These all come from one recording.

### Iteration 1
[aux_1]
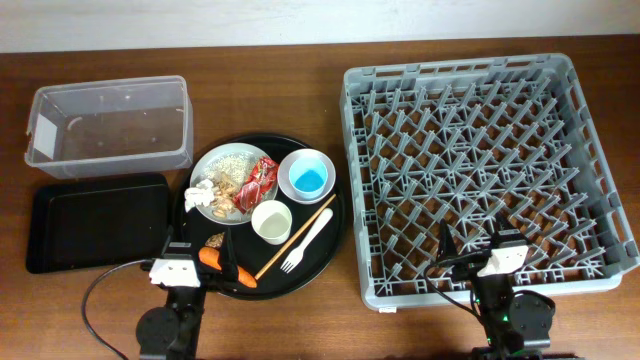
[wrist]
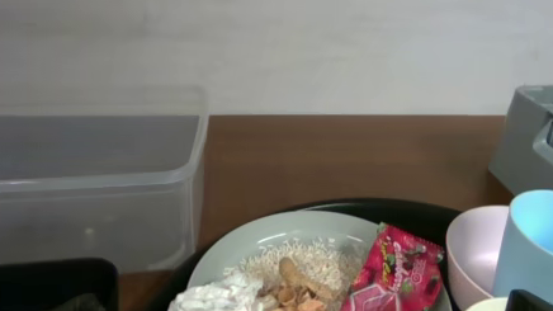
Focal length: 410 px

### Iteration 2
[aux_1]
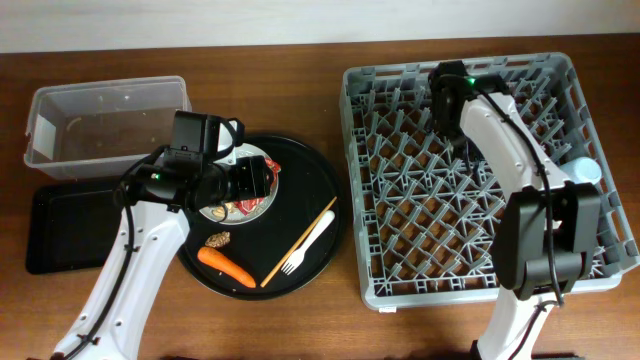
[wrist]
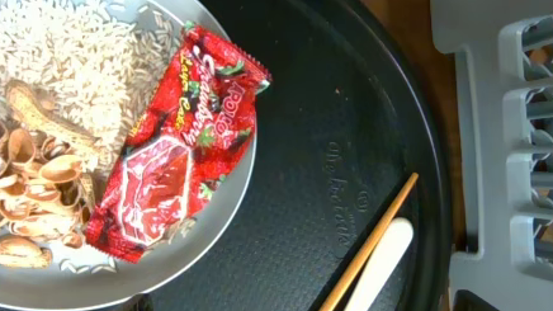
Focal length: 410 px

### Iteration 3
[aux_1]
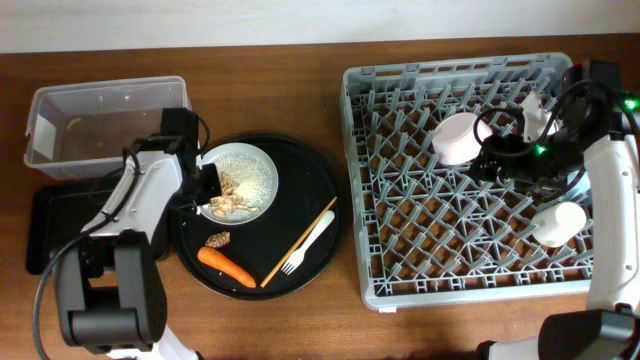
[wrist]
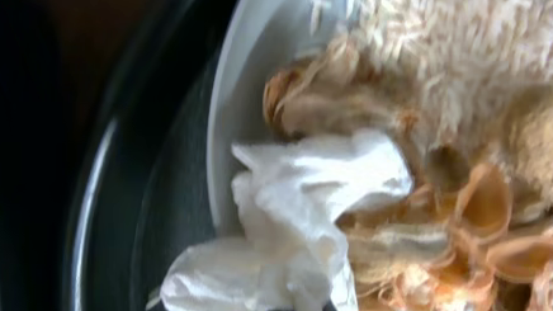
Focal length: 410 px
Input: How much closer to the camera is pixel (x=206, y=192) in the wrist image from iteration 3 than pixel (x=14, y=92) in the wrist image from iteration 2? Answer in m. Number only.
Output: 0.062
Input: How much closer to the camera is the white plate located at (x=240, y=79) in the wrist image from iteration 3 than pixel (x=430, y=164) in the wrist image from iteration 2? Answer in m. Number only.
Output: 0.185
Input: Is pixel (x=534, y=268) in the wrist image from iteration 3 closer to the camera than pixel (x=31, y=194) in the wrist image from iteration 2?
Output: yes
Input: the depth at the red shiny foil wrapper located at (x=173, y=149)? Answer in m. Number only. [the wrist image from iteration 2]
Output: 0.222
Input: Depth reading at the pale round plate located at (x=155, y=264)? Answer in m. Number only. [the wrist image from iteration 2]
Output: 0.235
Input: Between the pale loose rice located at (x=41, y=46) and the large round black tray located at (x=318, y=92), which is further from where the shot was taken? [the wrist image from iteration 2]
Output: large round black tray
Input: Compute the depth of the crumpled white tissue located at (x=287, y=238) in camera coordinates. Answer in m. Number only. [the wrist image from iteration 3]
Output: 0.093
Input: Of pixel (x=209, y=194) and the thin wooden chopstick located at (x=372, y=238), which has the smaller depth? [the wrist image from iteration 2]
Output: pixel (x=209, y=194)
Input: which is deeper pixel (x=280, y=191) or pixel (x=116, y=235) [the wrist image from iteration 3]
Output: pixel (x=116, y=235)
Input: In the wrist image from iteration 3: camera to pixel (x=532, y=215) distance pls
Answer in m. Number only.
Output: 0.095
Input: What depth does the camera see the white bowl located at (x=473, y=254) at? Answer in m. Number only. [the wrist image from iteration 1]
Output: 0.319
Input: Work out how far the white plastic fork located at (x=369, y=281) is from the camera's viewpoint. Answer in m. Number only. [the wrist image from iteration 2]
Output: 0.277
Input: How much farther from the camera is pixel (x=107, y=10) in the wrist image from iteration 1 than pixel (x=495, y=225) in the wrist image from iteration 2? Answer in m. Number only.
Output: 0.295
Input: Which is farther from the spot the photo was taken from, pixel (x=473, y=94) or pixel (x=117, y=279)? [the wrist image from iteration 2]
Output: pixel (x=473, y=94)
